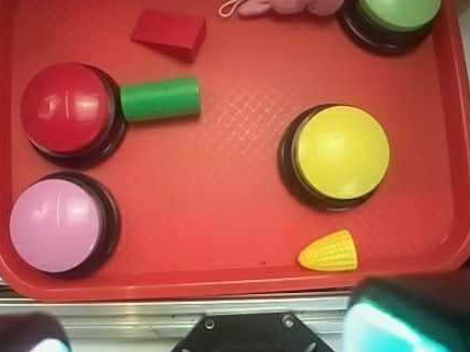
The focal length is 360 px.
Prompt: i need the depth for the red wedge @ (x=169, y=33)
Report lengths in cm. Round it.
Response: 29 cm

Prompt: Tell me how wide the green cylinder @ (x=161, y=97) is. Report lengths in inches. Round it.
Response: 1 in

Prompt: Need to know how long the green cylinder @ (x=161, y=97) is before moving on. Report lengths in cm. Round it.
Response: 6 cm

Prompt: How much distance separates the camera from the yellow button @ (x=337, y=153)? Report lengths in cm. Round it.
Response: 27 cm

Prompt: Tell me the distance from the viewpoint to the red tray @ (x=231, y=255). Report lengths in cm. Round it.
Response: 30 cm

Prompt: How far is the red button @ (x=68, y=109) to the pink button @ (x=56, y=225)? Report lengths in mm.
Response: 88 mm

